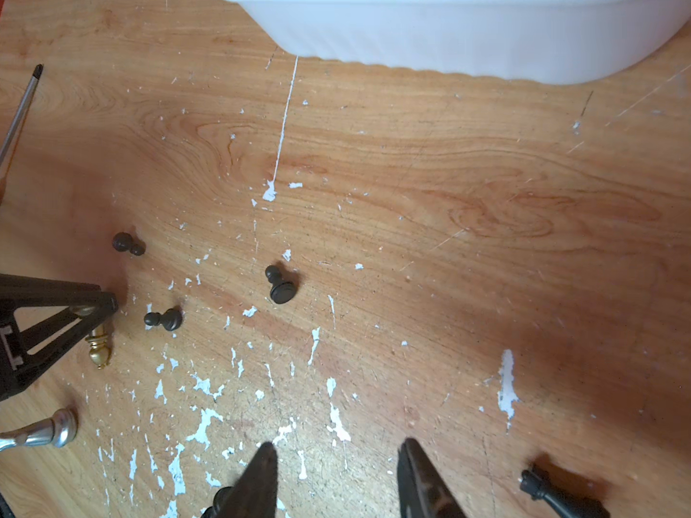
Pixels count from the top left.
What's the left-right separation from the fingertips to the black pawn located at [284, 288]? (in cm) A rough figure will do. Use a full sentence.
The off-center distance of the black pawn located at [284, 288] from the gripper centerline is 4 centimeters left.
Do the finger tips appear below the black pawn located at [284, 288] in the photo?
Yes.
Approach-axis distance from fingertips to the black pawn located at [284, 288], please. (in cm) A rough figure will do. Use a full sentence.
The black pawn located at [284, 288] lies ahead of the gripper tips, along the gripper axis, by 11 centimeters.
